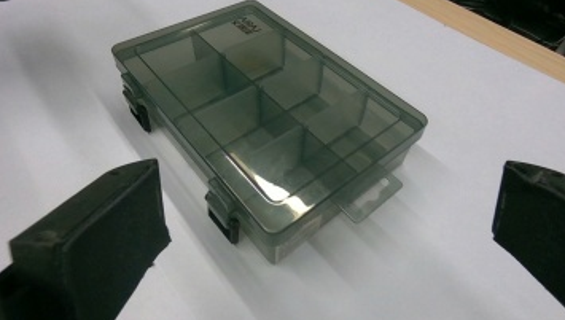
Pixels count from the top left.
pixel x=325, y=228 or pixel x=498, y=150 farther away - Pixel x=498, y=150.
proximity winner pixel x=325, y=150 vs pixel x=416, y=31 - Pixel x=325, y=150.
range to pixel x=438, y=260 - 0.211 m.
pixel x=527, y=188 distance from lens - 0.078 m.
depth reading for pixel x=255, y=265 - 0.208 m.
3D dist pixel x=255, y=265 to pixel x=527, y=188 - 0.159 m.
